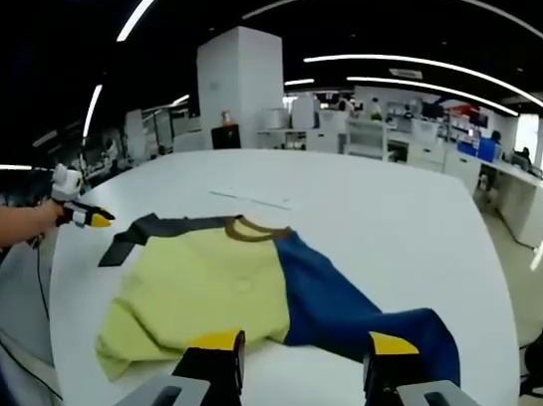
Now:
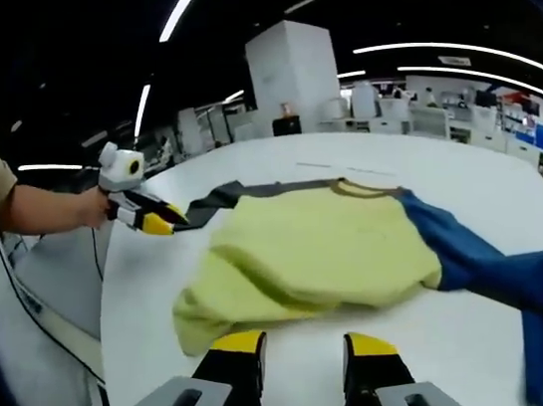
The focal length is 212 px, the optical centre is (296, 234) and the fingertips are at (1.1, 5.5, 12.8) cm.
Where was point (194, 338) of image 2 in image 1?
[111, 368]
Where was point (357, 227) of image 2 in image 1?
[233, 276]
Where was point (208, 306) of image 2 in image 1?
[113, 348]
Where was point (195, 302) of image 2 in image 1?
[105, 344]
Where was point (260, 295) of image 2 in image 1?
[147, 340]
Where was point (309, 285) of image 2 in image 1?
[175, 336]
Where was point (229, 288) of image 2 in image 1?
[126, 334]
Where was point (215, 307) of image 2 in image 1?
[117, 349]
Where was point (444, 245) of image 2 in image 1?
[302, 299]
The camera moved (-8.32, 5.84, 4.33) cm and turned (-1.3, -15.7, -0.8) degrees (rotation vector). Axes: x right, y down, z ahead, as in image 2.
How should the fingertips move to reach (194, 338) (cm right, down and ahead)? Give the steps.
Match in image 1: (111, 368)
Lens distortion: too large to triangulate
Depth by eye ≈ 13.8 cm
Right of the camera ≈ -8.0 cm
Down from the camera ≈ 8.2 cm
Offset = (right, down, depth) − fingertips = (-8.0, 8.2, 13.8) − (1.1, 5.5, 12.8) = (-9.1, 2.7, 1.0) cm
Between the fingers? no
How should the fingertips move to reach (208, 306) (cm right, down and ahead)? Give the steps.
Match in image 1: (113, 348)
Lens distortion: too large to triangulate
Depth by eye ≈ 13.3 cm
Right of the camera ≈ -6.1 cm
Down from the camera ≈ 5.1 cm
Offset = (right, down, depth) − fingertips = (-6.1, 5.1, 13.3) − (1.1, 5.5, 12.8) = (-7.2, -0.4, 0.5) cm
Between the fingers? no
